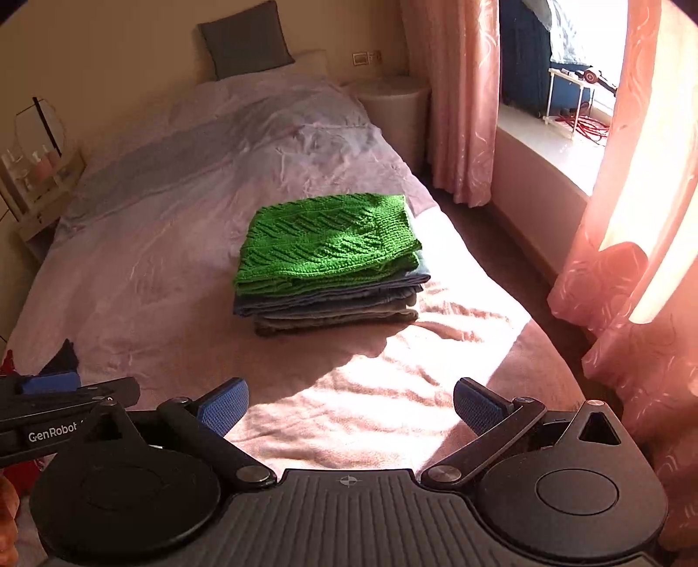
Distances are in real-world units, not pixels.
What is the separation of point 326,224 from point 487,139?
106.1 centimetres

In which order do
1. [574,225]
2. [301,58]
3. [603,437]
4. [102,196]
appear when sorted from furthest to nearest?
[301,58] > [102,196] > [574,225] > [603,437]

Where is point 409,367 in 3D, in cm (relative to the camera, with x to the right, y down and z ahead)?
(8.9, 9.4, 46.6)

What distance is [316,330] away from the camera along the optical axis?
545 mm

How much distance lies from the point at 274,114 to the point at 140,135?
66.9 cm

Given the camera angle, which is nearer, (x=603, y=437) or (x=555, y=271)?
(x=603, y=437)

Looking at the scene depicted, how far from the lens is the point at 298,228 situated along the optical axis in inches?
21.59

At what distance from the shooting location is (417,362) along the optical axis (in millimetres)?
469

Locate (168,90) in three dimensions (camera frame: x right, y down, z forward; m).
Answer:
(-0.994, -1.169, 1.307)

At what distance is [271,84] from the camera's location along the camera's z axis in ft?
3.888

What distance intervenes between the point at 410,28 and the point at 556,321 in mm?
1634

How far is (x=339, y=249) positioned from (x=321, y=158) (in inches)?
21.50

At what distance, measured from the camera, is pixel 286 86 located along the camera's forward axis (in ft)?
3.904

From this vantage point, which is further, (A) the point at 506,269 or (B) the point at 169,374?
(A) the point at 506,269

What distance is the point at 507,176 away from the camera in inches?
48.84

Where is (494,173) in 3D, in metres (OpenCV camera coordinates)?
(0.677, -0.603, 1.326)

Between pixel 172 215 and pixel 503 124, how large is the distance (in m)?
1.344

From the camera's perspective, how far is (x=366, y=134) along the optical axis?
1.009 meters

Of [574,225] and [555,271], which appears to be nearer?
[574,225]

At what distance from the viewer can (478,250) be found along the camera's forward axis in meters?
1.374

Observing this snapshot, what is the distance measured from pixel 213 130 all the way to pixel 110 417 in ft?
4.540

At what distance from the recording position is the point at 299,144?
3.233ft

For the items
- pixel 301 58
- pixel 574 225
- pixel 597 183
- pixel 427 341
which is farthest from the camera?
pixel 301 58
